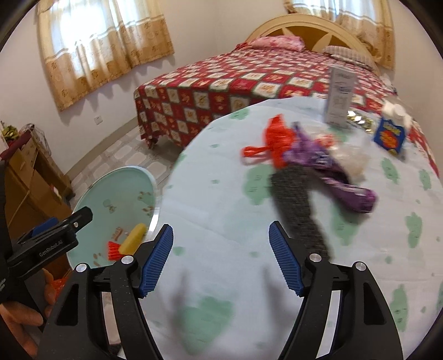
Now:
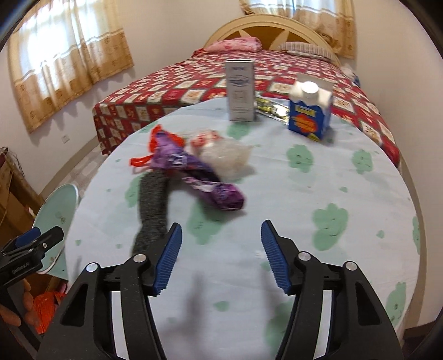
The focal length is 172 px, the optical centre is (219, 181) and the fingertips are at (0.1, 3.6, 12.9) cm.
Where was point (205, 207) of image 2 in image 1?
[341, 209]
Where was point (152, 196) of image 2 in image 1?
[300, 195]
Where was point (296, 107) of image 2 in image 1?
[384, 124]
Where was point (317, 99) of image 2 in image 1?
[403, 121]
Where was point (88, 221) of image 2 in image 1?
[192, 220]
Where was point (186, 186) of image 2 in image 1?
[321, 186]
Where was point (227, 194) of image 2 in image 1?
[371, 198]
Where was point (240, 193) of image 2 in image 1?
[377, 198]
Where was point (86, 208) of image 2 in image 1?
[181, 201]
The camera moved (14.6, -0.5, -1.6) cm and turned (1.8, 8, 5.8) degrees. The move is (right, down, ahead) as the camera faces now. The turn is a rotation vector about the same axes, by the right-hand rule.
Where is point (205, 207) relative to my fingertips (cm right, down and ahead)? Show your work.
Match in image 1: (341, 209)
Lens distortion: too large to triangulate
Depth ≈ 20.8 cm
Right of the camera = (x − centre x) × depth ÷ focal length = (205 − 219) × 20.8 ÷ 172 = -1.7 cm
Down from the camera = (y − centre y) × depth ÷ focal length = (207 − 181) × 20.8 ÷ 172 = 3.1 cm
From the fingertips = (right, down, depth) − fingertips = (-1.7, 3.1, 20.8) − (0.1, 3.6, 12.9) = (-1.8, -0.5, 7.9) cm
Would closing now pinch that exact spot? no
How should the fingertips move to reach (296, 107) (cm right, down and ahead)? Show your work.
Match in image 1: (384, 124)
Lens distortion: too large to triangulate
Depth ≈ 26.2 cm
Right of the camera ≈ 13.7 cm
Down from the camera ≈ -13.2 cm
From the fingertips = (right, down, depth) − fingertips = (13.7, -13.2, 26.2) − (0.1, 3.6, 12.9) = (13.6, -16.8, 13.3) cm
Would closing now pinch that exact spot? no
